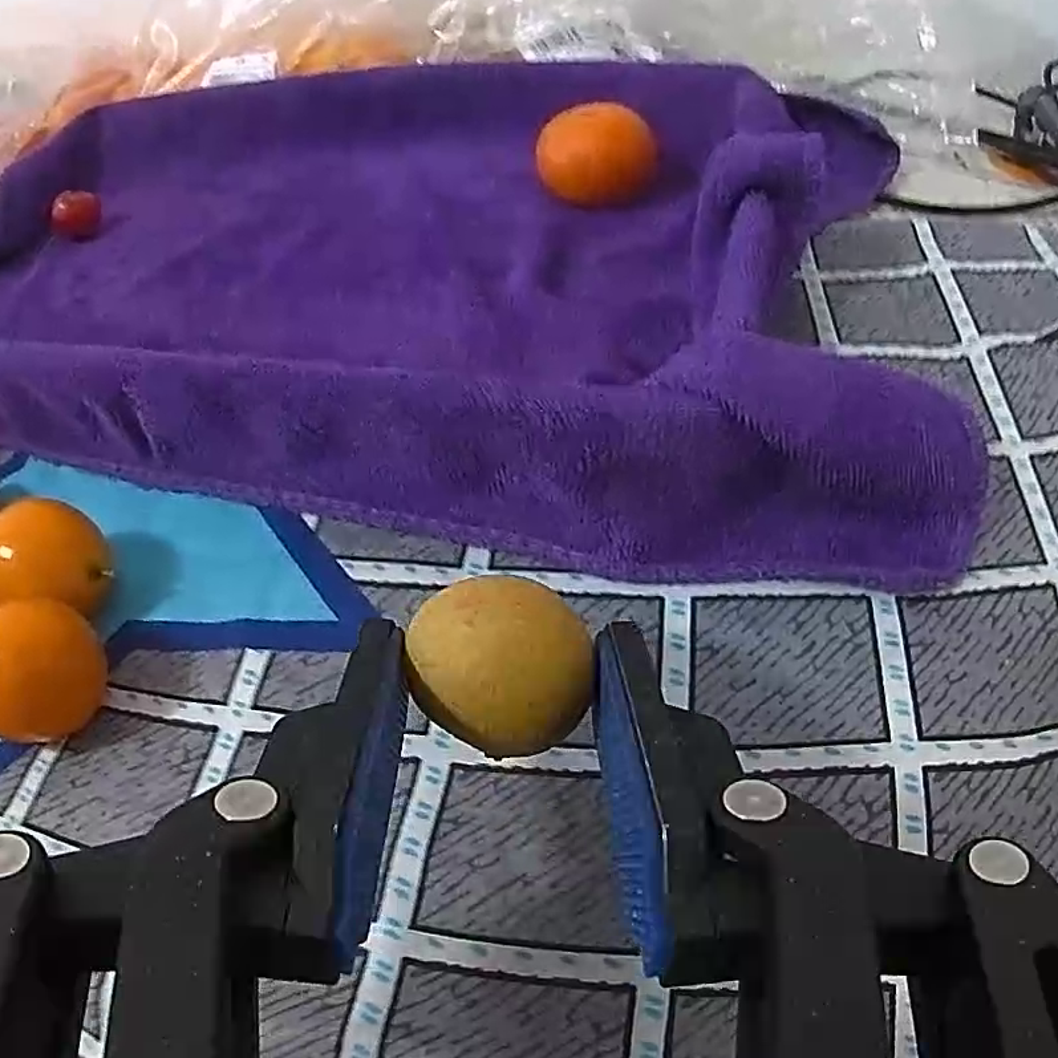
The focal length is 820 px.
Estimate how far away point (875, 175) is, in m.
0.268
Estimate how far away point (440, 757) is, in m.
0.140
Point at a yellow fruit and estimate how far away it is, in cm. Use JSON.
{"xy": [501, 667], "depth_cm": 10.6}
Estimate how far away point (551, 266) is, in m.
0.240
